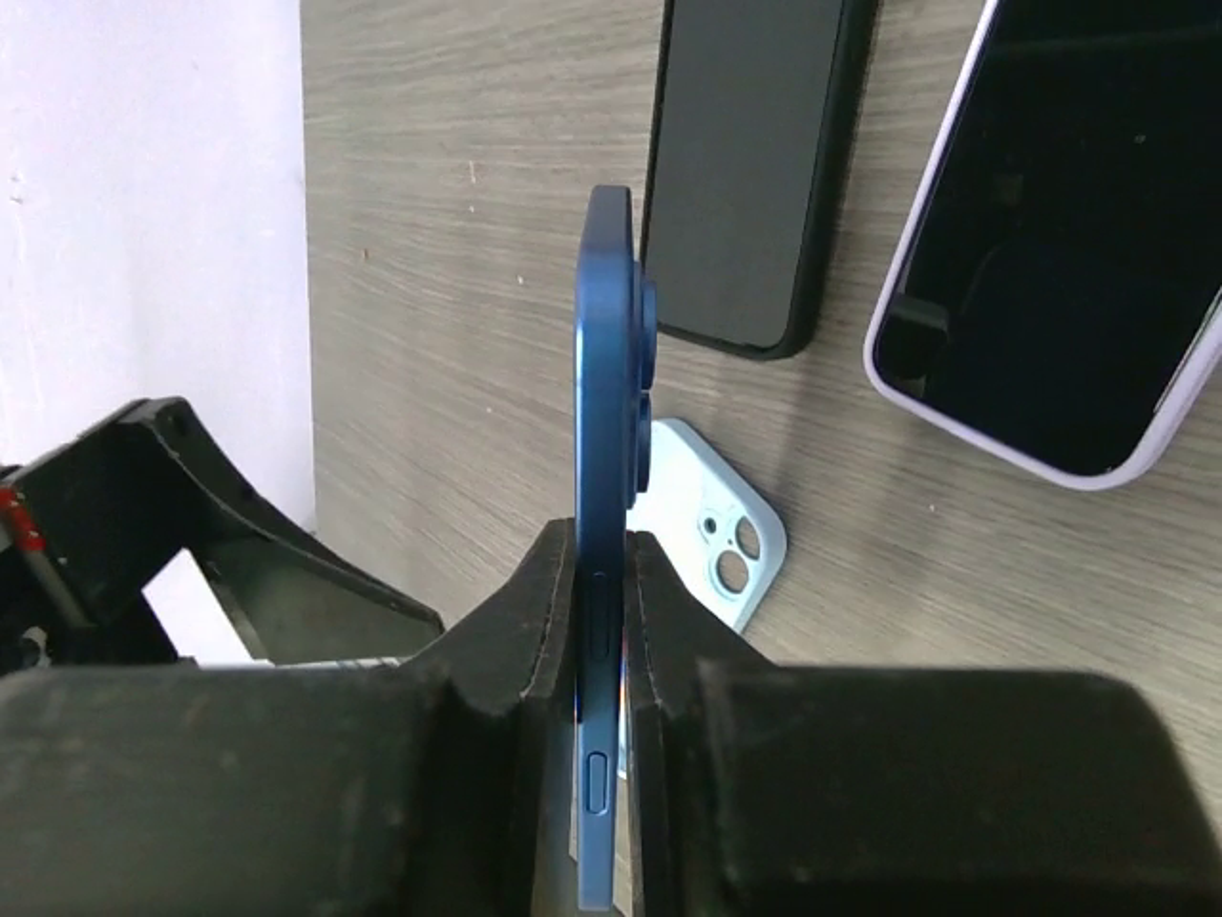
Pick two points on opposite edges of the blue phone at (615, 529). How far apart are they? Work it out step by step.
Actual size ~ 11.0 cm
Opposite edges: (615, 186), (615, 812)
Size in pixels = 812 - 186 = 626 px
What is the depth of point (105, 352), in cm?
55.8
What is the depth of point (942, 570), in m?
0.21
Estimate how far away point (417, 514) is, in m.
0.47
